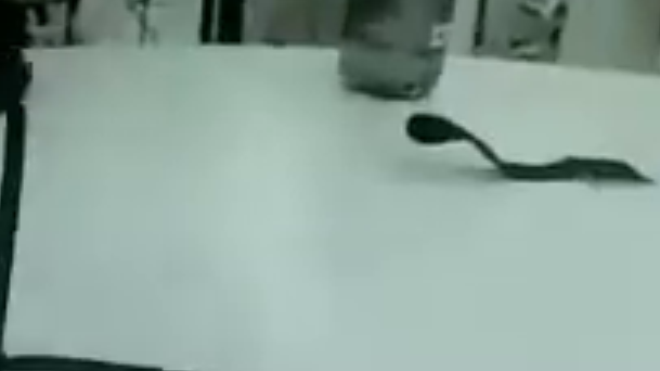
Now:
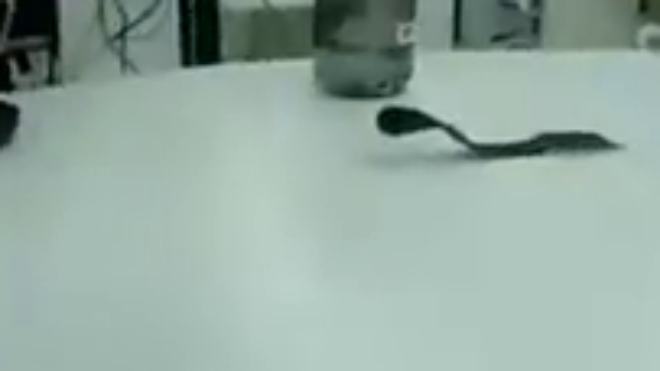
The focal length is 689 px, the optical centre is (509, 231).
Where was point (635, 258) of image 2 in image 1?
[658, 296]
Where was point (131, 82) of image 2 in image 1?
[152, 51]
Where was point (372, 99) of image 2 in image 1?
[398, 100]
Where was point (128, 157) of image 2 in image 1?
[143, 129]
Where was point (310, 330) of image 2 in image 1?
[322, 339]
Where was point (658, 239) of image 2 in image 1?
out of view
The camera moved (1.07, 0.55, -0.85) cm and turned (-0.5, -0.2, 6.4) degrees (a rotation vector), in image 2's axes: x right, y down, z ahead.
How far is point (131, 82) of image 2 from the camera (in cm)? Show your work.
Same point in image 1: (152, 51)
Lens distortion: too large to triangulate
Depth: about 48.4 cm
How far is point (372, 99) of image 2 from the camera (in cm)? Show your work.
Same point in image 1: (398, 100)
Lens distortion: small
Corrected for the turn = (398, 100) rotated by (0.5, 0.2, -6.4) degrees = (386, 107)
Shift in x = 386 - 372 = 14 px
Pixels from centre = 386 - 509 = -123 px
Depth = (focal length * move right - pixels from centre * move ahead) / shift = (689 * 1.07 - (-123) * (-0.85)) / 14 = (737.23 - 104.55) / 14 = 632.68 / 14 = 45.2 cm
